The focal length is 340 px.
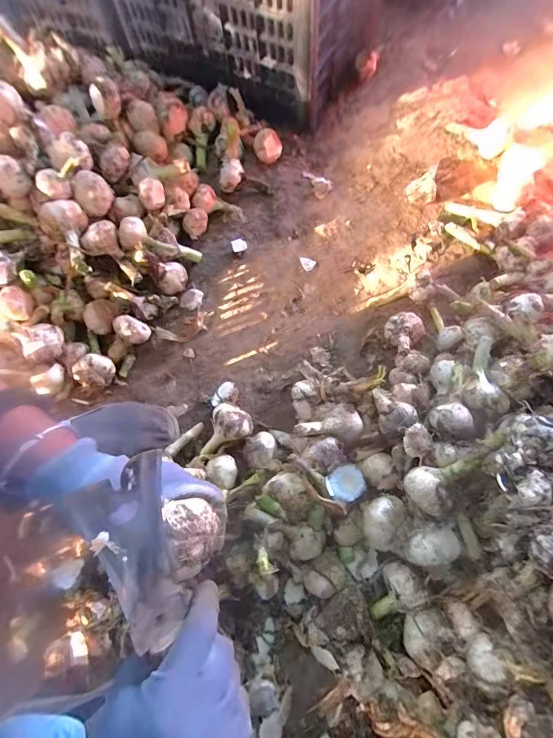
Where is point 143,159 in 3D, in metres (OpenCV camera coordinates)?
(-0.213, -0.335, 0.549)

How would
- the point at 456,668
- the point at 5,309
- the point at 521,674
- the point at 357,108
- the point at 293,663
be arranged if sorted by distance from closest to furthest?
the point at 521,674, the point at 456,668, the point at 293,663, the point at 5,309, the point at 357,108

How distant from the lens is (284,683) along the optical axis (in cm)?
38.6

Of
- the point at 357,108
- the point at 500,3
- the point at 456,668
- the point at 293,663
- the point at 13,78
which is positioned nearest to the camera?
the point at 456,668

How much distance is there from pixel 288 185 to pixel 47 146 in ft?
1.267

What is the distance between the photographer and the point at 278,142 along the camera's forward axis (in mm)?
664

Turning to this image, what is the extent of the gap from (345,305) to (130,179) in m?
0.400

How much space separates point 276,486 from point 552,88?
0.931 metres

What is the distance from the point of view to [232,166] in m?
0.605

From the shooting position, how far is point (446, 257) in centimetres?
57.3

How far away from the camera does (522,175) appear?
576 mm

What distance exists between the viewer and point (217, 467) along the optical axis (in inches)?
17.62

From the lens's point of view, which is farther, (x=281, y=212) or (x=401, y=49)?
(x=401, y=49)

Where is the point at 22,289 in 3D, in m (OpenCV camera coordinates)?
(-0.369, -0.115, 0.497)

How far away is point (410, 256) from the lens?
0.584 meters

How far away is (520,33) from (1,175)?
106.4 centimetres

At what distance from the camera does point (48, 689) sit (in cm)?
41.0

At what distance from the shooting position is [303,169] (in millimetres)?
664

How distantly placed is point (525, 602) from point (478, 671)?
3.41 inches

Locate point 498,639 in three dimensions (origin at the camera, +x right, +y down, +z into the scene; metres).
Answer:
(0.211, 0.258, 0.326)

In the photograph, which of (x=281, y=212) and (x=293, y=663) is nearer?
(x=293, y=663)

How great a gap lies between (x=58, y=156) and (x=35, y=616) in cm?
63.2

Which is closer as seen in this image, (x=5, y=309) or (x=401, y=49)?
(x=5, y=309)
